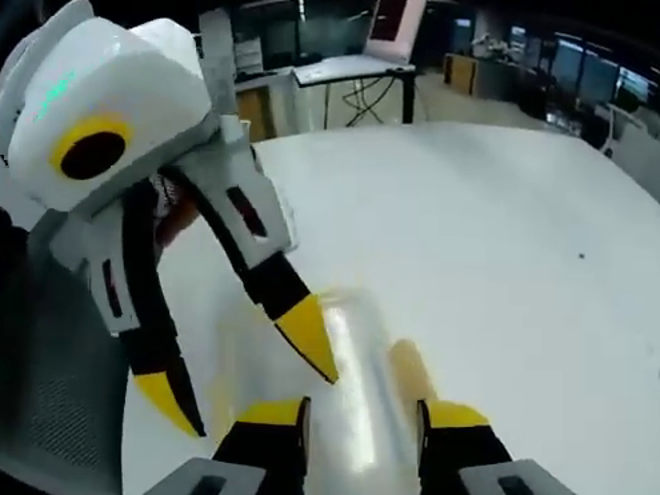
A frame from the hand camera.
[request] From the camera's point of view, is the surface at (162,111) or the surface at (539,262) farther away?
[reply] surface at (539,262)
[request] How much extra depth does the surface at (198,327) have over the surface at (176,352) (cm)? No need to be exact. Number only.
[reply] 15
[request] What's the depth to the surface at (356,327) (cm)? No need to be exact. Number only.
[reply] 25
